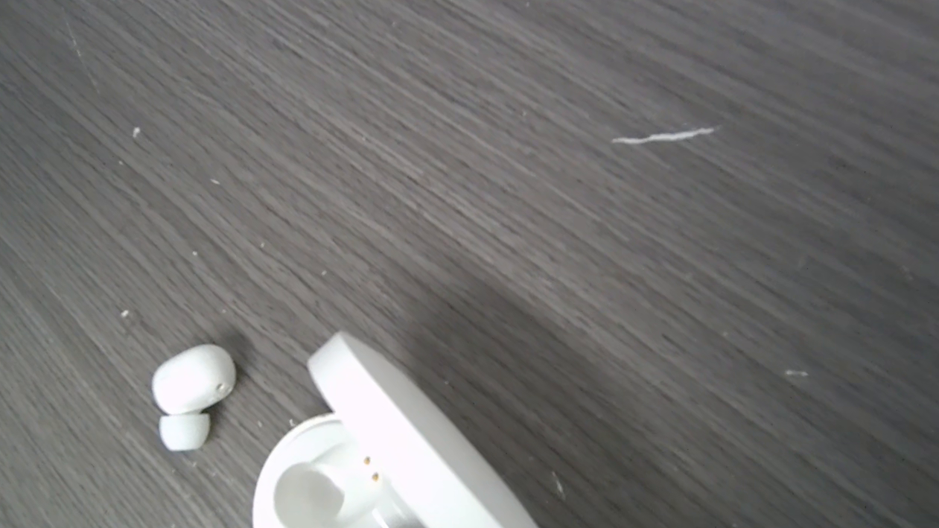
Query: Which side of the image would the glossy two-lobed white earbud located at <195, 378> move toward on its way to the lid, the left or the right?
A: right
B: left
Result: A
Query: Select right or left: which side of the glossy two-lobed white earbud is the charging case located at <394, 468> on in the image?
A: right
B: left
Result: A
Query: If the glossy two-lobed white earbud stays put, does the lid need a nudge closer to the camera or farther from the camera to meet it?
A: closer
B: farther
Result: B
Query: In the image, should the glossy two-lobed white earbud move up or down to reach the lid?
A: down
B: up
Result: A
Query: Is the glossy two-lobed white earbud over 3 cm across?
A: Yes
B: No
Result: B
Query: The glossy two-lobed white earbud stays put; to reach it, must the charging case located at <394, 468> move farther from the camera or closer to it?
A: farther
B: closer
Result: A
